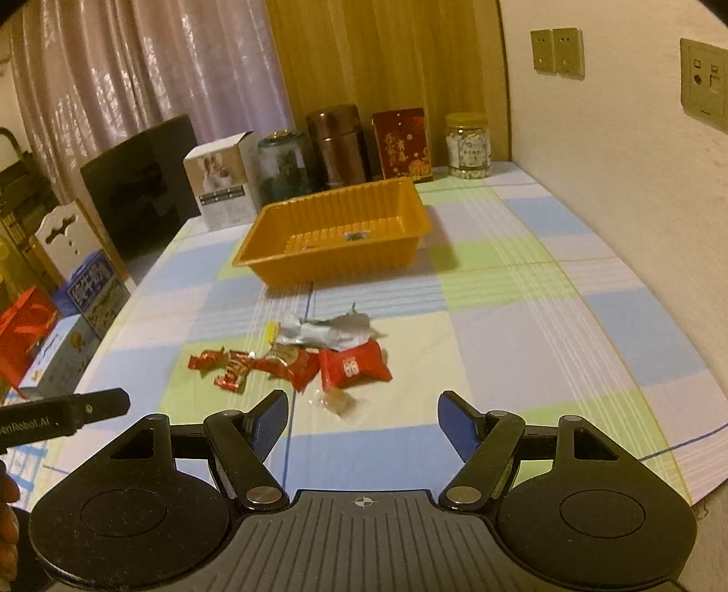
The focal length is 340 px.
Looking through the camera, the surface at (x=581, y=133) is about 0.415 meters away.
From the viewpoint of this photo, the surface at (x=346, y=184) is 0.675 meters away.
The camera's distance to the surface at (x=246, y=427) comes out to 0.090 meters.
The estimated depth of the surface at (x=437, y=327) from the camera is 0.368 meters.
